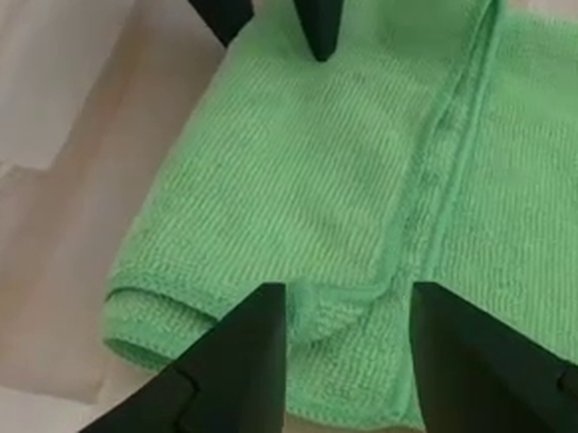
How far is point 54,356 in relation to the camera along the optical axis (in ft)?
0.635

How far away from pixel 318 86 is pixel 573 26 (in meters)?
0.119

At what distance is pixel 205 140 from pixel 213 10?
0.199ft

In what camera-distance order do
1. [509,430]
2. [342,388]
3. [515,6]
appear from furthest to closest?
1. [515,6]
2. [342,388]
3. [509,430]

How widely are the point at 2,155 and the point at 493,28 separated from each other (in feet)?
0.647

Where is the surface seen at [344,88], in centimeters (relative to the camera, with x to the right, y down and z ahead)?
(2.1, -4.9, 24.4)

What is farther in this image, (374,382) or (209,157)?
(209,157)

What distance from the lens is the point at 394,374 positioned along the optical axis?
0.606 feet

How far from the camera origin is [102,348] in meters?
0.196

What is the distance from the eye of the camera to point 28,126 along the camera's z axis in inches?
9.71

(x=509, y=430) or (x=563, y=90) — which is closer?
(x=509, y=430)

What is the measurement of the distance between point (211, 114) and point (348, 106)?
51 millimetres

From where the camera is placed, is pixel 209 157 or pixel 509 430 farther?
pixel 209 157

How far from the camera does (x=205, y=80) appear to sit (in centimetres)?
26.3

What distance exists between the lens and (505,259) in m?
0.218

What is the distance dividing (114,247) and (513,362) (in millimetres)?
164

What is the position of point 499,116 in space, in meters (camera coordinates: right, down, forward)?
(0.083, -0.040, 0.254)

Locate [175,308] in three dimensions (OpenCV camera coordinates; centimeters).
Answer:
(-3.1, 2.5, 18.0)

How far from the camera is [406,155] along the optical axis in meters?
0.231

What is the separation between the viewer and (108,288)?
186 mm

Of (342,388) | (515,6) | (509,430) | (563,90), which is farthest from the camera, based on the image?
(515,6)

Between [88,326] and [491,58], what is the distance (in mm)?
182

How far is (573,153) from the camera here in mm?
245
